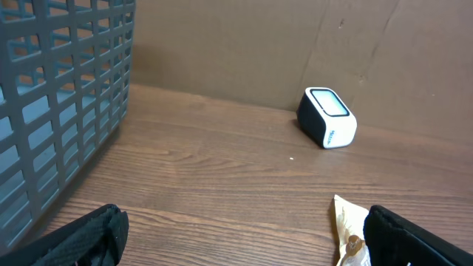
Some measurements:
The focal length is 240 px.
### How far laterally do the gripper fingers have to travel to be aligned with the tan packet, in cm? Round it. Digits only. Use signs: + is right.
14

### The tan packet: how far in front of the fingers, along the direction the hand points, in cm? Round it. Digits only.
16

